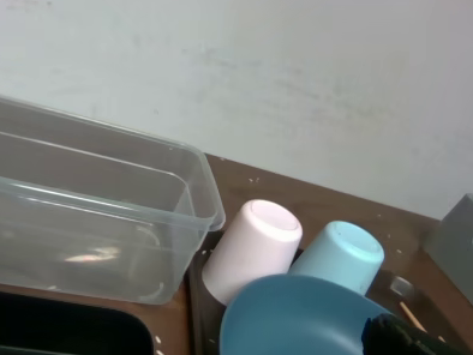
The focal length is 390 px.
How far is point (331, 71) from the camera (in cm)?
57.3
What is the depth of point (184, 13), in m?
0.528
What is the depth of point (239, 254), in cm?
33.9
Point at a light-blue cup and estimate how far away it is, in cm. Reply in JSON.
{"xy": [342, 258], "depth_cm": 34.3}
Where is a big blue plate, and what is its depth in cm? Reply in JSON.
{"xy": [297, 317], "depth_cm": 34.2}
